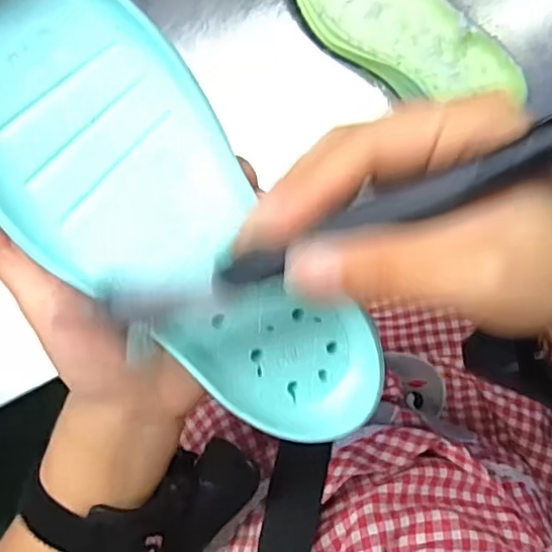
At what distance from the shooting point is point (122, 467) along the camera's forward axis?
0.882 ft

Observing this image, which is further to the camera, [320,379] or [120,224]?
[320,379]

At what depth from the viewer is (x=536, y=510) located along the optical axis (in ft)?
1.212

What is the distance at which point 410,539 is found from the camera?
0.340m

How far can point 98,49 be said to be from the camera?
221 mm

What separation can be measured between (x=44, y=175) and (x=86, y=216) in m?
0.020

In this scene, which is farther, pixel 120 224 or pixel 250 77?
pixel 250 77

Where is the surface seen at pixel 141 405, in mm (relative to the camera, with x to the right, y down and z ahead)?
(-55, 54, 258)

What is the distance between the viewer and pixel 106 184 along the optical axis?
23.3cm

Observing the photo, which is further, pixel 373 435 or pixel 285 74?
pixel 285 74

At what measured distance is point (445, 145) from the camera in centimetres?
16.1

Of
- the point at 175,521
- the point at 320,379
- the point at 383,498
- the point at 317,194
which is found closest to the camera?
the point at 317,194

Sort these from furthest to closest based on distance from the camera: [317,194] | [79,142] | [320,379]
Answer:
[320,379] → [79,142] → [317,194]

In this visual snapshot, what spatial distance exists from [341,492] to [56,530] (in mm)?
167

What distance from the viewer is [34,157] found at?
225mm

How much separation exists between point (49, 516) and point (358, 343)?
0.155 meters

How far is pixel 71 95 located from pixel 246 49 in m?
0.279

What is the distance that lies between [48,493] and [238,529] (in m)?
0.128

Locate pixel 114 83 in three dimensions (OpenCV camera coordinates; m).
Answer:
(-0.058, -0.070, 0.227)

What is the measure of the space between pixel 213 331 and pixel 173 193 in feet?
0.191

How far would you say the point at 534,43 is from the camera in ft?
1.546

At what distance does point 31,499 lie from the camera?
11.06 inches

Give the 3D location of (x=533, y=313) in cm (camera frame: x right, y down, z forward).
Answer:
(7.3, 1.1, 16.6)
